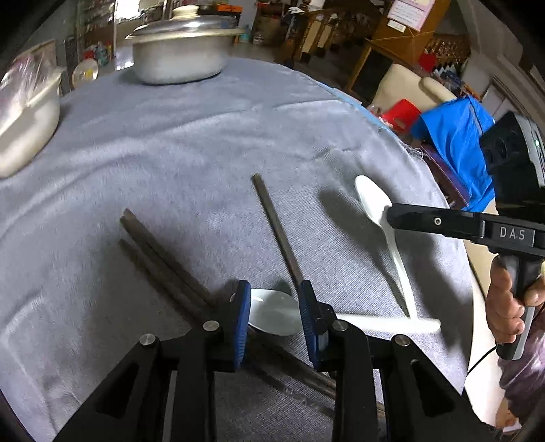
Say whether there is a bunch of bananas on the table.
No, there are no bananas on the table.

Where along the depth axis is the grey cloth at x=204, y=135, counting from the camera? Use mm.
197 millimetres

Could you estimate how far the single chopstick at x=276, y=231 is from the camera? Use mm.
161 millimetres

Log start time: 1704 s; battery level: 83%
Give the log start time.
1704 s

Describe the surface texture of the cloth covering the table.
The cloth is plain, with soft wrinkles and creases across it.

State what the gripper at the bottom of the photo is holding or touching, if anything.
The white spoon's bowl is between or just by the gripper's fingers, though it isn't clear whether they are gripping it.

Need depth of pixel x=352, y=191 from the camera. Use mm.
208 millimetres

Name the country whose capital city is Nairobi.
Nairobi is the capital of Kenya.

